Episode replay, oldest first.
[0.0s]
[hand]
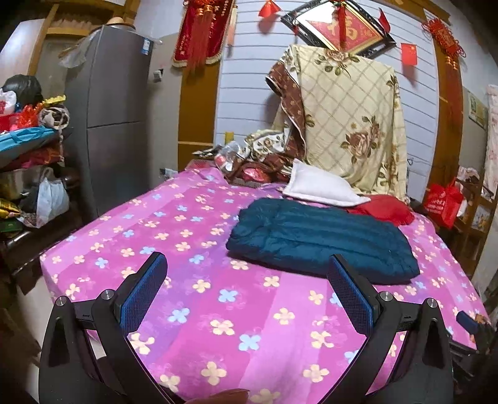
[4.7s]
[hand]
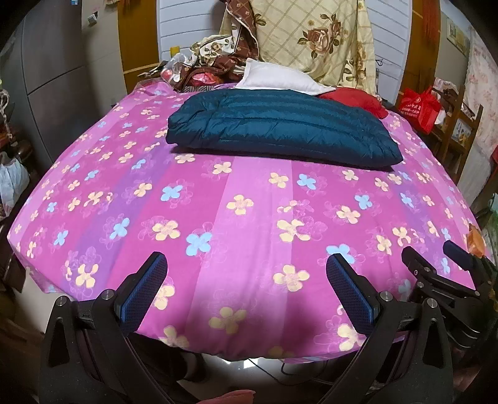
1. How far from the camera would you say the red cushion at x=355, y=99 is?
Looks like 63.1cm.
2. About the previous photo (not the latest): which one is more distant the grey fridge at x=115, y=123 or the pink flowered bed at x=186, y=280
I think the grey fridge.
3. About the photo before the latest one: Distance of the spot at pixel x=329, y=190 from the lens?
The depth is 85.4cm.
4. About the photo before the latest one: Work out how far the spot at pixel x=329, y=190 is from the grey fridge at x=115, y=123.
Somewhere around 136.8cm.
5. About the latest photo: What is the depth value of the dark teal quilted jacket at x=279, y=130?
Estimated at 34.3cm.
